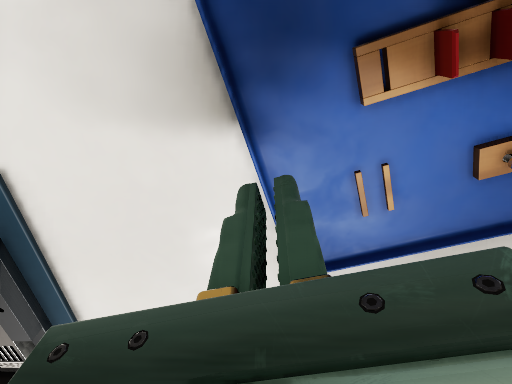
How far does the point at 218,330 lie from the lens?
0.195ft

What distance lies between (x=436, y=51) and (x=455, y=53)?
1.8cm

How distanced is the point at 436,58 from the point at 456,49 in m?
0.019

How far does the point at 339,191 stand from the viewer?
220mm

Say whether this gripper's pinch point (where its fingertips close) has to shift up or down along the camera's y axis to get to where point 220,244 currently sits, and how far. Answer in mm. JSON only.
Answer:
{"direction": "down", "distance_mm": 18}

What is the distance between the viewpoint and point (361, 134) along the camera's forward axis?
19.8 centimetres

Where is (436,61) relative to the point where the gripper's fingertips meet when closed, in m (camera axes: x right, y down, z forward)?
(0.099, -0.079, 0.015)

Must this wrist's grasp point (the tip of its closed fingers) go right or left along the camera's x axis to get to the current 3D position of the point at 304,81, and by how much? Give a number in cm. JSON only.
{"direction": "right", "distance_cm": 2.4}

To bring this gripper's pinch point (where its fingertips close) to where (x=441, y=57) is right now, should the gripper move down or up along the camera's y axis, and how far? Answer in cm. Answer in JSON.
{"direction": "up", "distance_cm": 7.8}

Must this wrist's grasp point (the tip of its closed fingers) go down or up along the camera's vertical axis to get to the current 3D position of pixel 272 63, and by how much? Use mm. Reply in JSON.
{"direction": "up", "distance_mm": 83}

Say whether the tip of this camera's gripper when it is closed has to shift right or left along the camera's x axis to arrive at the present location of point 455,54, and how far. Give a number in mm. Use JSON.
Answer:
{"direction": "right", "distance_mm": 97}

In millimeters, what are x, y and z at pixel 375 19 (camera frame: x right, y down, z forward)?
(70, -101, 166)

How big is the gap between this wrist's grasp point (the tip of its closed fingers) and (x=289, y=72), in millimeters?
84

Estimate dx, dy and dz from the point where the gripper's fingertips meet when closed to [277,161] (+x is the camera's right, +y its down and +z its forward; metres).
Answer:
(0.009, -0.024, 0.058)

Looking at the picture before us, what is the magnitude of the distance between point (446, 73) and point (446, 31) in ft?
0.071

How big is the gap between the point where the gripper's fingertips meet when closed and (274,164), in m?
0.063

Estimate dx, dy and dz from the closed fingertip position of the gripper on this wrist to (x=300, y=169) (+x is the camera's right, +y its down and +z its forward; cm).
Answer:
(2.6, -1.9, 6.0)

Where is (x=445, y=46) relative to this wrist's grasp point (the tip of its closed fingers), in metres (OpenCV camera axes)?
(0.096, -0.081, 0.002)

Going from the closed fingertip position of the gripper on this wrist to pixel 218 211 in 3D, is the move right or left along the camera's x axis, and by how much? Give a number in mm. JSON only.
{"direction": "left", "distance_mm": 39}

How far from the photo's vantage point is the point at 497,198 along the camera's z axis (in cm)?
21.8
